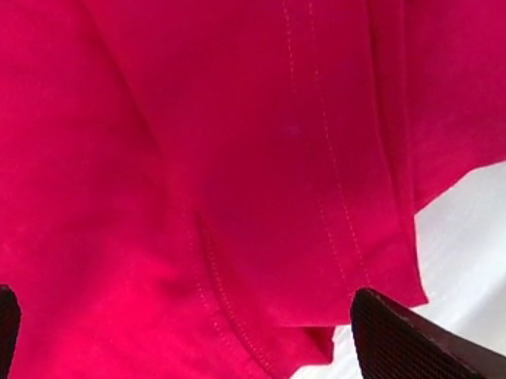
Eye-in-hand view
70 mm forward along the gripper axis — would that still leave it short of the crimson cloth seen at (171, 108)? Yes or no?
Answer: No
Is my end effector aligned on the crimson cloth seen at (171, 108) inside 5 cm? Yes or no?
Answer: Yes
